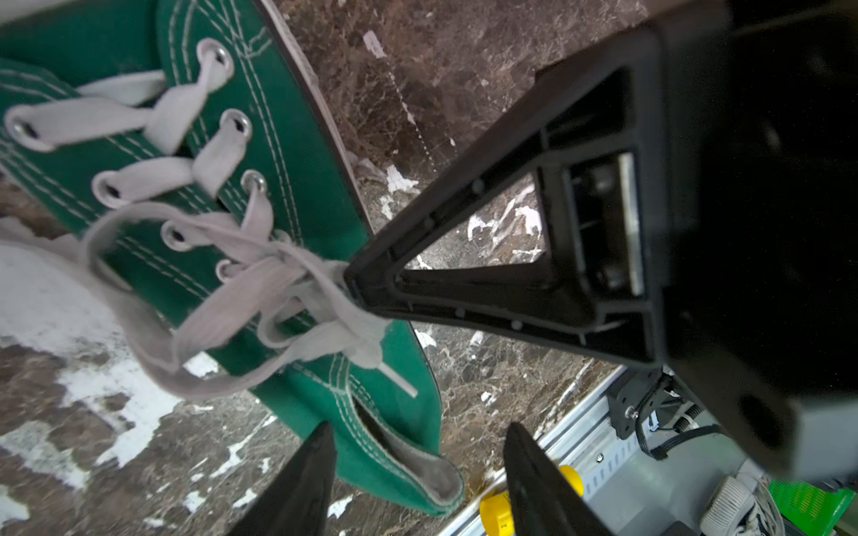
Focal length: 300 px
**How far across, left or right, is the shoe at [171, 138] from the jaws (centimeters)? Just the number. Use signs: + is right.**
-6.7

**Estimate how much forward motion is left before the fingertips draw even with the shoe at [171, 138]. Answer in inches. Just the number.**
1.1

